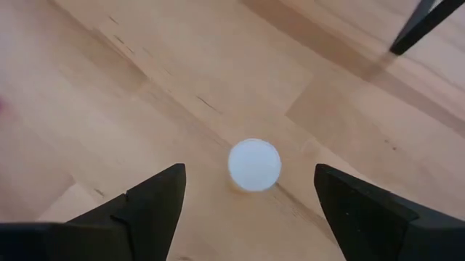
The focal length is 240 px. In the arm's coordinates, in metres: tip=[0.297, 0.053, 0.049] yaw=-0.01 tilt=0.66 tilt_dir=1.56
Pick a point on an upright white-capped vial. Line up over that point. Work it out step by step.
Upright white-capped vial: pixel (254, 164)
Spot straight below the gripper: (253, 171)
Gap right in the picture ≈ 0.001 m
Gap up in the picture ≈ 0.003 m
Picture right, in the arm's axes = (cos(yaw), sin(yaw)) = (cos(-0.01), sin(-0.01)) = (1.000, -0.010)
Picture up, in the arm's axes = (-sin(yaw), cos(yaw)) = (0.010, 1.000)
Move = gap right * picture right + gap up * picture up = 0.001 * (1.000, -0.010) + 0.003 * (0.010, 1.000) = (0.001, 0.003) m
Goal = tip + move = (0.297, 0.053) + (0.001, 0.003) = (0.298, 0.056) m
Distance to move = sqrt(0.001^2 + 0.003^2) = 0.003 m
Lined up to begin with (within 0.02 m)? 0.003 < 0.02, so yes
